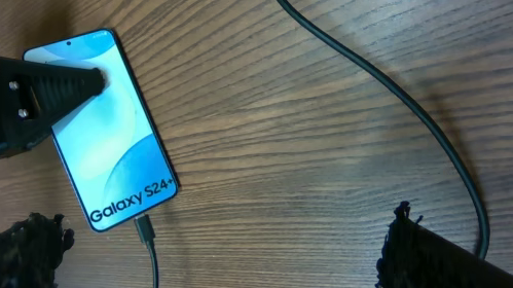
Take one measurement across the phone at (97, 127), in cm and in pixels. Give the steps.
Actual size ≈ 7.9 cm
Opposite edges: (56, 144), (146, 107)
Apparent size = √((146 - 56)² + (144 - 107)²) = 97 px
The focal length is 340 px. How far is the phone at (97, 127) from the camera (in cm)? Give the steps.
Distance from the camera = focal length · actual size / apparent size = 340 · 7.9 / 97 = 27.7 cm
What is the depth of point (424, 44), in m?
0.187
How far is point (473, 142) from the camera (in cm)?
18.4
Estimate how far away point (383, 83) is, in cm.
18.2
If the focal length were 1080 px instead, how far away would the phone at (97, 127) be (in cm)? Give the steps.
Distance from the camera = focal length · actual size / apparent size = 1080 · 7.9 / 97 = 88.0 cm
